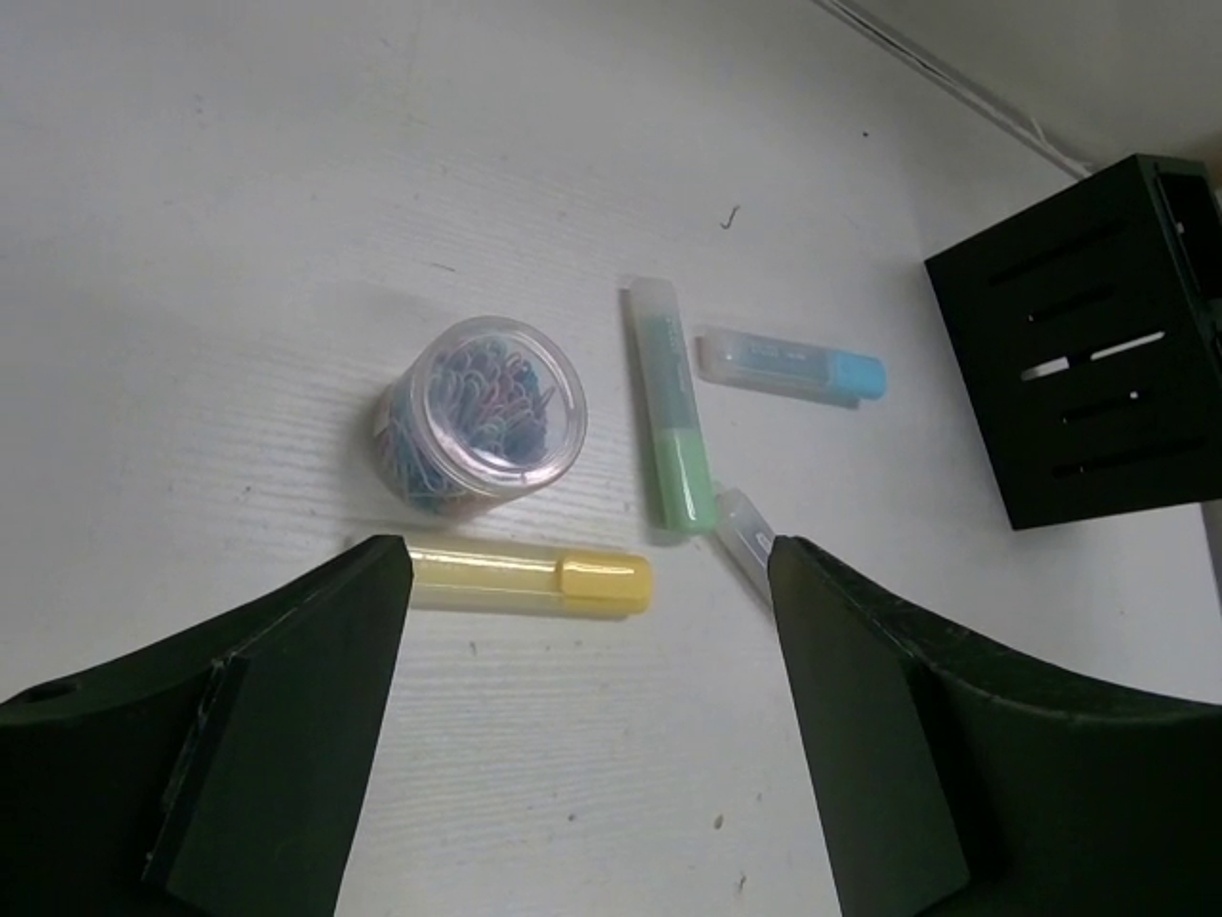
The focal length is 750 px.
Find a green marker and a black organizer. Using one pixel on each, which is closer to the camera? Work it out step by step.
Green marker: at (684, 482), depth ≈ 31.8 cm
Black organizer: at (1083, 304), depth ≈ 42.2 cm
Compare the depths: 31.8 < 42.2
Closer to the camera: green marker
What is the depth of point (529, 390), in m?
0.245
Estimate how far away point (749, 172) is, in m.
0.414
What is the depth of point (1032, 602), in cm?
47.5
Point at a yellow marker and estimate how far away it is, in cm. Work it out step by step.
Location: (464, 574)
Edges: (526, 611), (529, 544)
Apparent size = √((529 - 526)² + (611 - 544)²) = 67 px
Physical size ≈ 2.5 cm
Distance from the camera = focal length × physical size / apparent size = 750 × 2.5 / 67 = 28.0 cm
